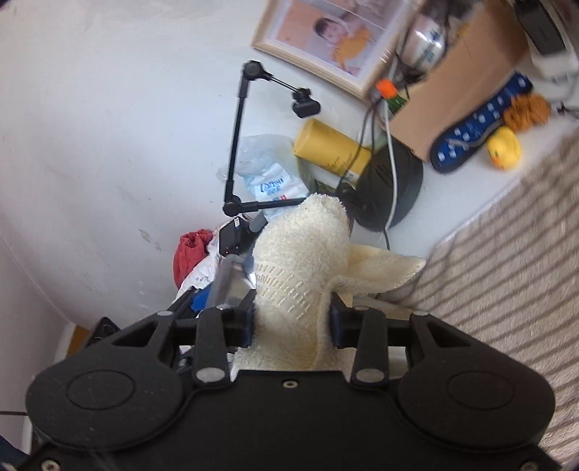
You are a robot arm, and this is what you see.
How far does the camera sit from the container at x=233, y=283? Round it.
0.19 m

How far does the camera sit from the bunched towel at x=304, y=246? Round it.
0.12 m

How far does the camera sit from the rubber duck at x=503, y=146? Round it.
0.21 m

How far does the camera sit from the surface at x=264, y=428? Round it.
0.04 m

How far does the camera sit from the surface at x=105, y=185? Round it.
0.72 m

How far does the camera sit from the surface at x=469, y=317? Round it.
0.22 m

